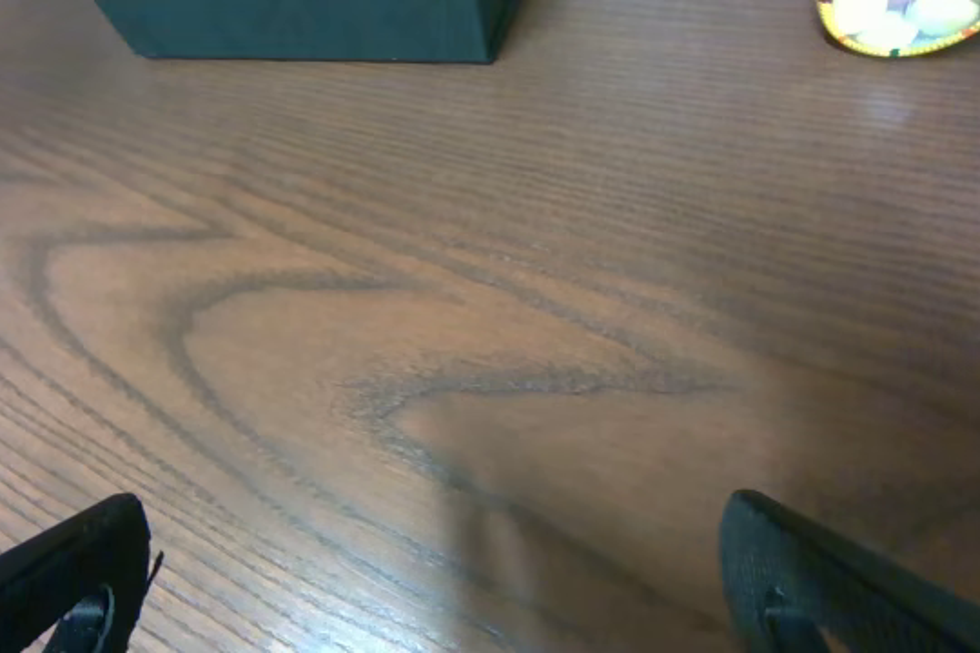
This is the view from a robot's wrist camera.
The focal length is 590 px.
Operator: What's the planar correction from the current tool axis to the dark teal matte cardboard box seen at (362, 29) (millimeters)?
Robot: The planar move that aligns the end effector with the dark teal matte cardboard box seen at (362, 29) is 29mm left and 82mm up.
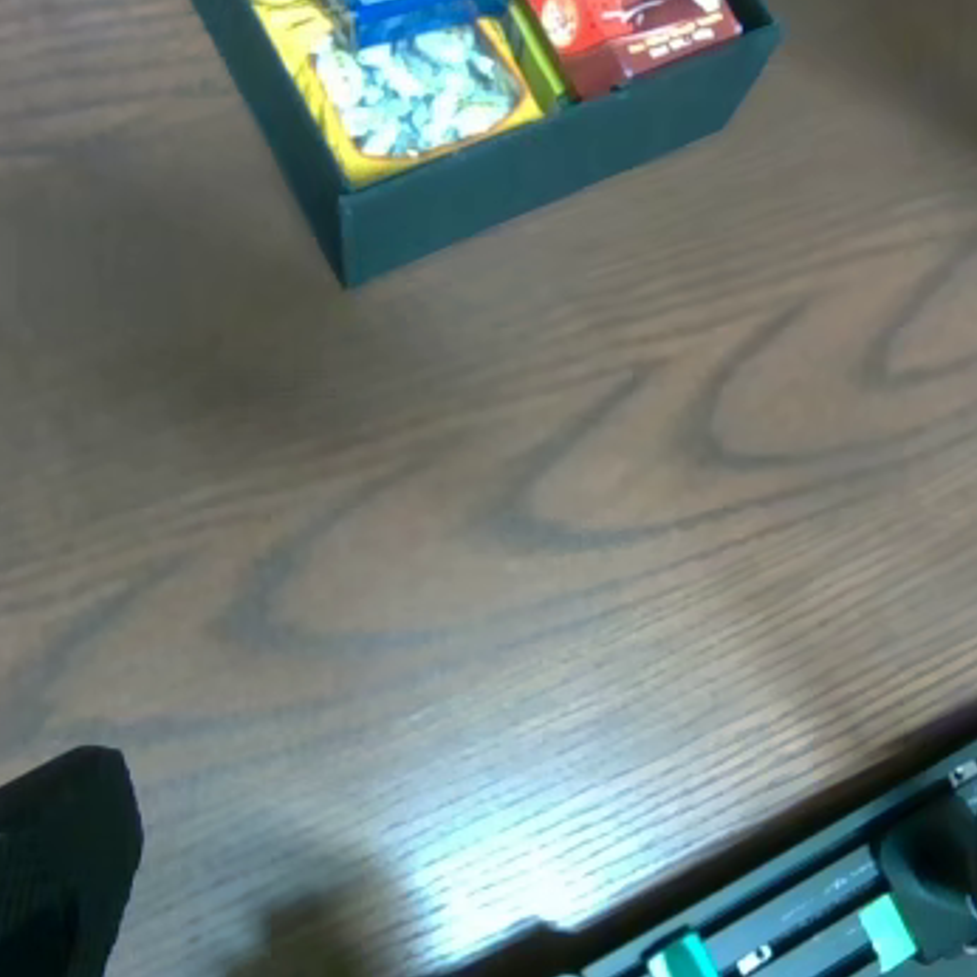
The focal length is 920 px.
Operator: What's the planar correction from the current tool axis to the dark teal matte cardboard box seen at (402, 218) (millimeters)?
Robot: The planar move that aligns the end effector with the dark teal matte cardboard box seen at (402, 218) is 58mm left and 4mm up.
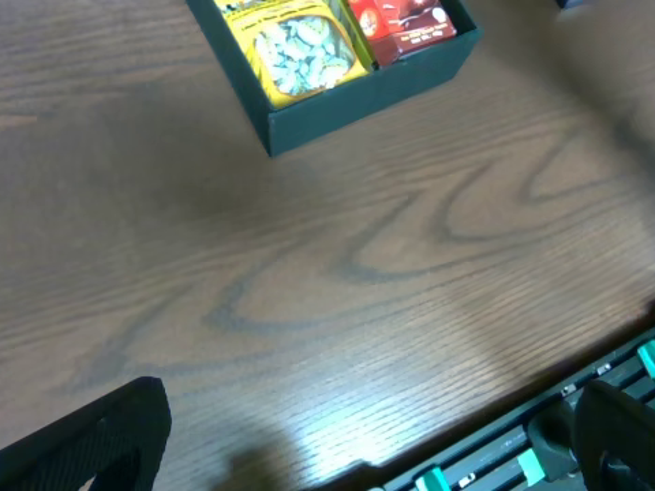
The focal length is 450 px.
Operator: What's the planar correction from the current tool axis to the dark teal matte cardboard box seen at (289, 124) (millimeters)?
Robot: The planar move that aligns the end effector with the dark teal matte cardboard box seen at (289, 124) is 62mm left and 3mm up.
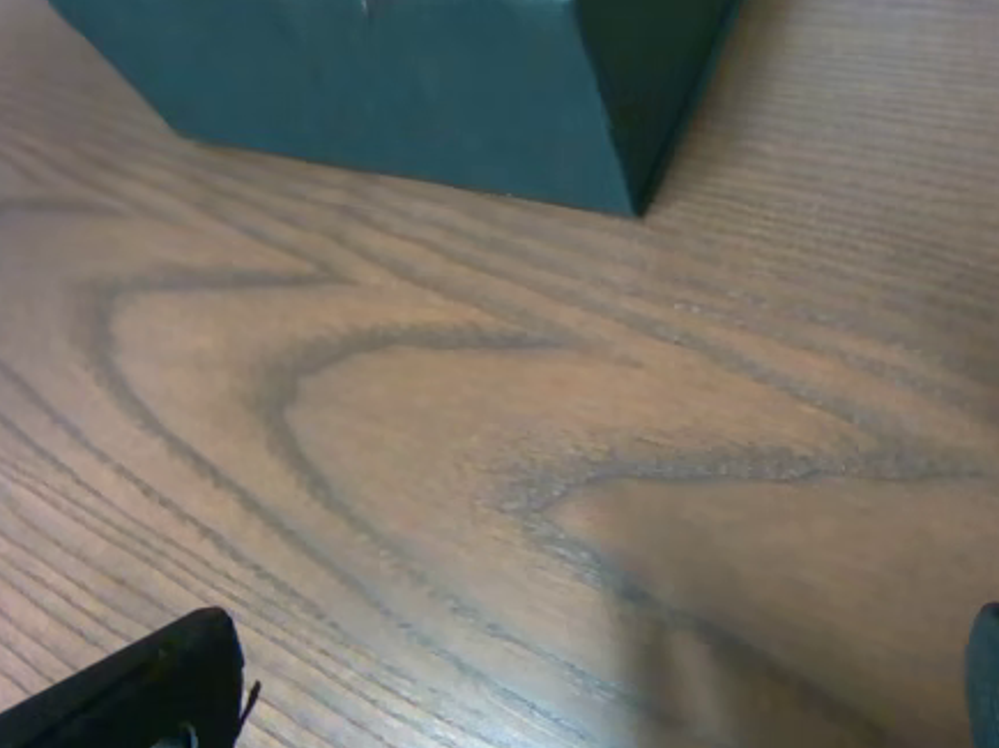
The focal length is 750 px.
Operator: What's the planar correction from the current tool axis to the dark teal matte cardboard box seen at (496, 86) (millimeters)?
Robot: The planar move that aligns the end effector with the dark teal matte cardboard box seen at (496, 86) is 27mm left and 63mm up.
